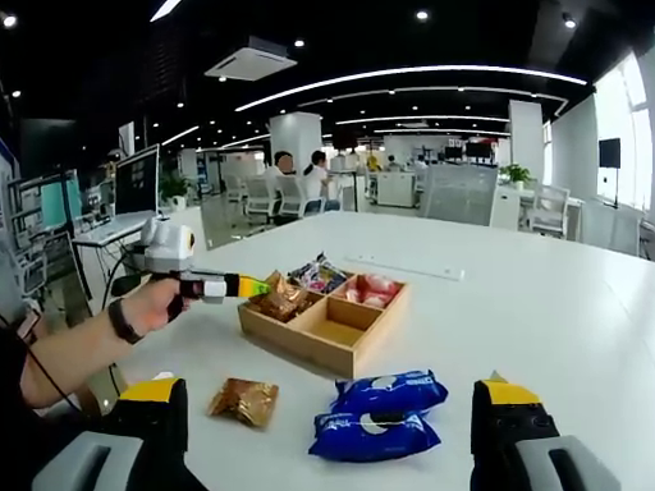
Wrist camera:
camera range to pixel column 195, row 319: 44.3 cm
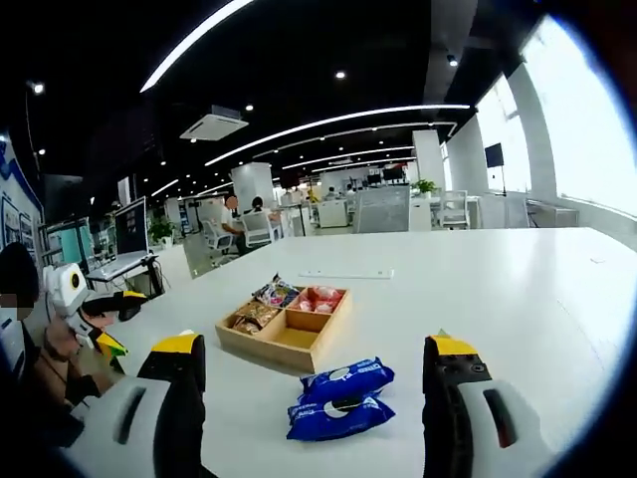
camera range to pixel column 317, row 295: 43.5 cm
